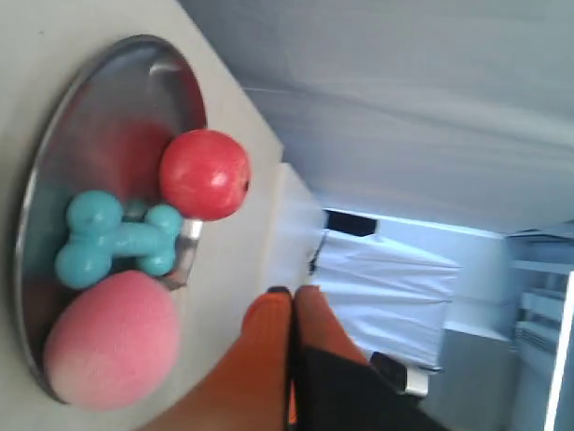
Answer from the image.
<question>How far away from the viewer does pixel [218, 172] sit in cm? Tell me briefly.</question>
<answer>It's 38.0 centimetres away.</answer>
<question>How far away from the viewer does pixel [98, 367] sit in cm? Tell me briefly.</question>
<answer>It's 27.3 centimetres away.</answer>
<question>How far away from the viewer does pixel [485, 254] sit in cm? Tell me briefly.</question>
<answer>It's 266.0 centimetres away.</answer>
